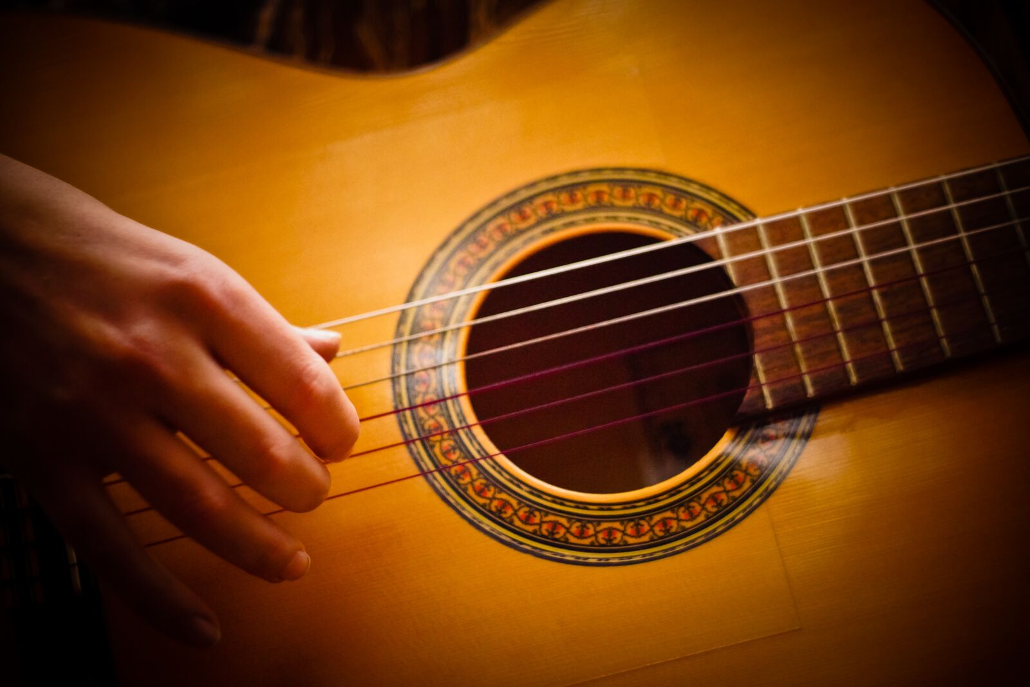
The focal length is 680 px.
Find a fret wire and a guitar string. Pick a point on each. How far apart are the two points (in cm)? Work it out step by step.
Fret wire: pixel (736, 282), depth ≈ 18.6 cm
Guitar string: pixel (673, 340), depth ≈ 17.5 cm
Offset in the image plane ≈ 2.5 cm
Depth offset = 18.6 - 17.5 = 1.1 cm
Distance = sqrt(offset in the image plane^2 + depth offset^2) = sqrt(2.5^2 + 1.1^2) = 2.7 cm
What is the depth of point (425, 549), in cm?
17.8
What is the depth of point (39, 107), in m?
0.204
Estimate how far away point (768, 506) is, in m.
0.177
